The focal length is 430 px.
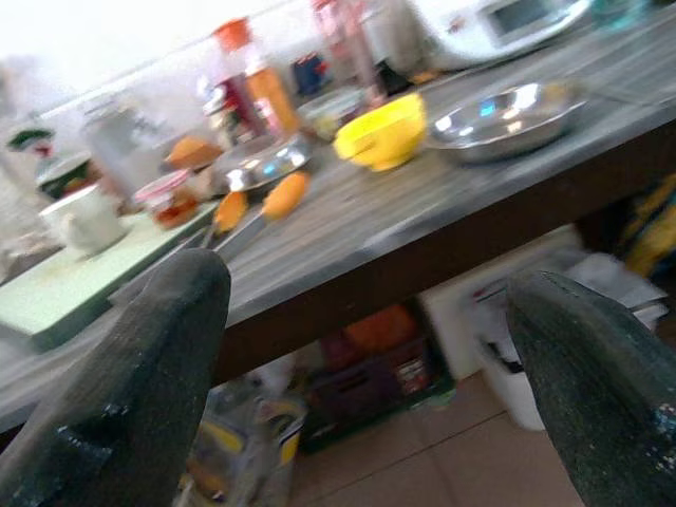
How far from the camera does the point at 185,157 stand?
30.67 inches

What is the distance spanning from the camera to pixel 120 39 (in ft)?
3.001

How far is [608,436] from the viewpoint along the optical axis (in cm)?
6.6

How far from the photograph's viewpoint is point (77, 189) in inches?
34.51

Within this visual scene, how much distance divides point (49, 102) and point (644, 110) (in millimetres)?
1082

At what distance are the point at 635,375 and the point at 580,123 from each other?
1.450ft

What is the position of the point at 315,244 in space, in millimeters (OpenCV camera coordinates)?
(-24, -7, 439)

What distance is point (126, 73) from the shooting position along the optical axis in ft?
3.076

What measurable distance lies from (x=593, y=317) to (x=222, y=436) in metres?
0.988

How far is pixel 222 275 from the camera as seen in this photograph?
3.77 inches

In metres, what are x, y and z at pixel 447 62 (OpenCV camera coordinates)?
(0.223, -0.386, 0.873)

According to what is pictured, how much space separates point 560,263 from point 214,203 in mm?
744

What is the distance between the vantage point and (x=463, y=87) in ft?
2.546

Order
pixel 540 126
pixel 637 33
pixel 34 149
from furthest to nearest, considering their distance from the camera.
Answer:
pixel 34 149
pixel 637 33
pixel 540 126

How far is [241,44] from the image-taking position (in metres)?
0.811

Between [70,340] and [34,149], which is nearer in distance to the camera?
[70,340]

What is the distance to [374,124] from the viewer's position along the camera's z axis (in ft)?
1.826

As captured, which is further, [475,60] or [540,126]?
[475,60]

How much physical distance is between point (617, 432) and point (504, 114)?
495 mm

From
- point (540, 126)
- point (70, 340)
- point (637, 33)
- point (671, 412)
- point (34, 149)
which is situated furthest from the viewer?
point (34, 149)

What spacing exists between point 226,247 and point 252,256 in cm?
3.6

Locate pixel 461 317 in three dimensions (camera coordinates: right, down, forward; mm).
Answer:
(294, 159, 1026)

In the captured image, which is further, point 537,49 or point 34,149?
point 34,149
